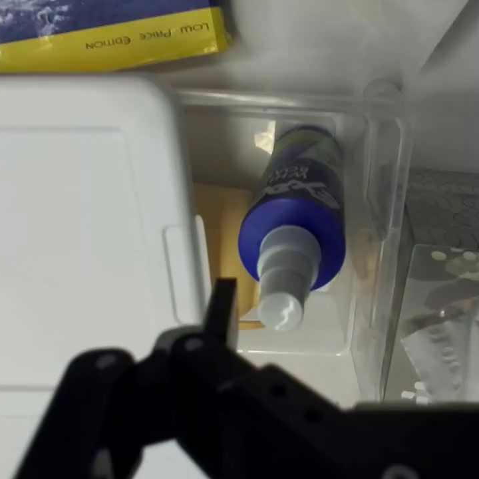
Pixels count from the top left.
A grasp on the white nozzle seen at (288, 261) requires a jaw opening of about 23 millimetres.
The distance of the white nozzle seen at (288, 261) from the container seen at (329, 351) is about 244 millimetres.
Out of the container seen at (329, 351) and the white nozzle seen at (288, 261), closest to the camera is the white nozzle.
